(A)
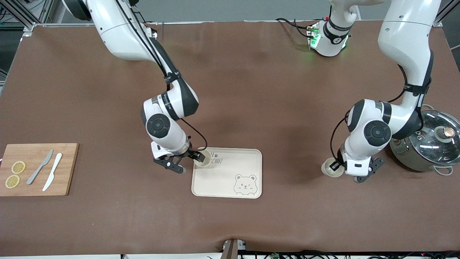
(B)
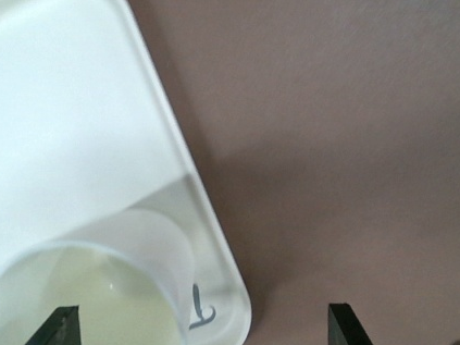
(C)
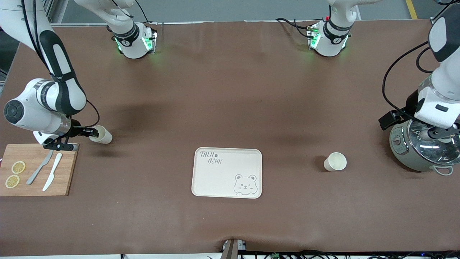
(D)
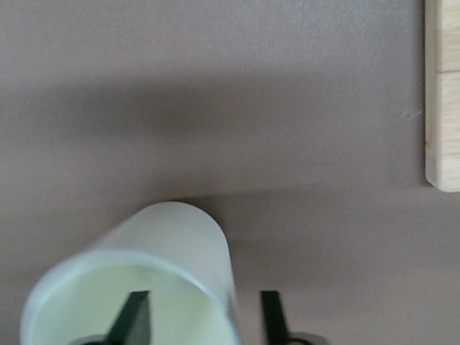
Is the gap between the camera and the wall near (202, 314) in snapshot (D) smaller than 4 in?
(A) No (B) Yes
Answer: A
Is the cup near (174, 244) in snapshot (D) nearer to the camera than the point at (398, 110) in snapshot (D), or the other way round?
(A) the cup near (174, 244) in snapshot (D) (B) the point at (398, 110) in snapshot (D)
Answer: A
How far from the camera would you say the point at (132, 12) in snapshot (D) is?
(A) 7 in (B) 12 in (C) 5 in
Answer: A
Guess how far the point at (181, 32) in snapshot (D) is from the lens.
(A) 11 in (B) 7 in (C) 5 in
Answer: B
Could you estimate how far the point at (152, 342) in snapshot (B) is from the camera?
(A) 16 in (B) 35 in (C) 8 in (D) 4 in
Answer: C
